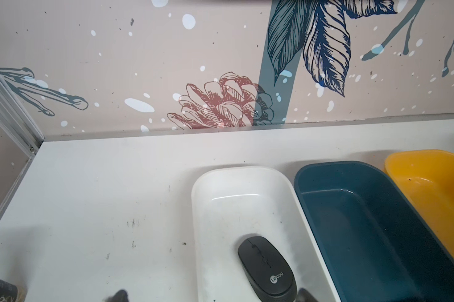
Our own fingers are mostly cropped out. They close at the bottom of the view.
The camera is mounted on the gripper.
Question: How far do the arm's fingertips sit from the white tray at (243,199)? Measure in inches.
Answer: Distance is 11.8 inches.

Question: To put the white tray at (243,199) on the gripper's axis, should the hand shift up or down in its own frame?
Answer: Shift down.

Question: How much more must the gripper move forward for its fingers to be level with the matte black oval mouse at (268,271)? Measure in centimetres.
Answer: Roughly 14.0 centimetres.

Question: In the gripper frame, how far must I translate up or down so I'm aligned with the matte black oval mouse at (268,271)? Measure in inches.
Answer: It's 5.7 inches down.

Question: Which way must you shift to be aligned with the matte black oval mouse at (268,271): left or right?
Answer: Right.

